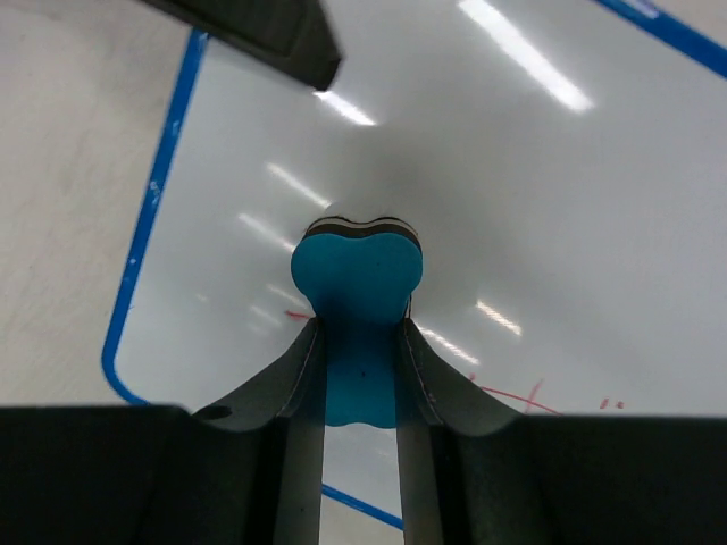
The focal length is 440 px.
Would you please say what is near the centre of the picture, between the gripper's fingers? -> A blue, bone-shaped whiteboard eraser
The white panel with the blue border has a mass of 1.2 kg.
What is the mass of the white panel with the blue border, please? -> 1.2 kg
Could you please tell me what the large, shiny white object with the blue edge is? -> A whiteboard
Now determine: point (283, 218) or point (210, 386), which is farther from the camera? -> Point (210, 386), it's more distant.
closest to cam between point (136, 334) and the blue eraser at (358, 273)? -> The blue eraser at (358, 273) is closer to the camera.
Estimate, in the real 3D scene, the distance from the board at (511, 170) to the blue eraser at (358, 273). -> The distance is about 0.059 metres.
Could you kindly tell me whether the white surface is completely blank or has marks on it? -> It has some red marks on it.
